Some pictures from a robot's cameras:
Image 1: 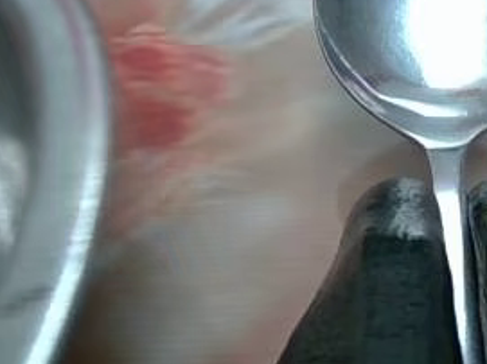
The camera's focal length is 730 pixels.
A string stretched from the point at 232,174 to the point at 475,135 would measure 43 millimetres.
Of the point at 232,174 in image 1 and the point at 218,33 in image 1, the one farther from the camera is the point at 218,33 in image 1.
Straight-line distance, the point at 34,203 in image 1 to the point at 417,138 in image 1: 67 millimetres.
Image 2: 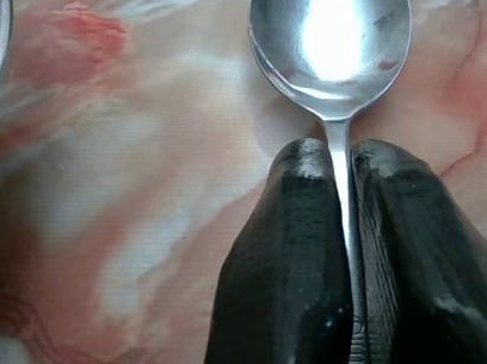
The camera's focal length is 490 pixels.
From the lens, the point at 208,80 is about 136 millimetres away.
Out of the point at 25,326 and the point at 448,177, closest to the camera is the point at 25,326.
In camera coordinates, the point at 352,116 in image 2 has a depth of 122 millimetres.
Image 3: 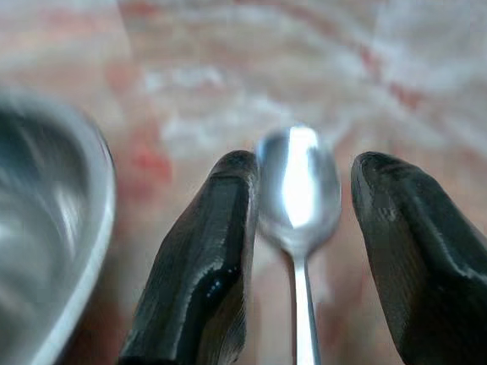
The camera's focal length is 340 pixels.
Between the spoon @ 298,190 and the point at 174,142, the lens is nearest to the spoon @ 298,190.
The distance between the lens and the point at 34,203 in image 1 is 77 millimetres.
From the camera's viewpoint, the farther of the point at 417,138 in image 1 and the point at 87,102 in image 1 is the point at 417,138 in image 1.
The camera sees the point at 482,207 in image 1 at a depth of 91 millimetres.
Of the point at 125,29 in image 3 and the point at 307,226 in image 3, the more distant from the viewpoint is the point at 125,29 in image 3.
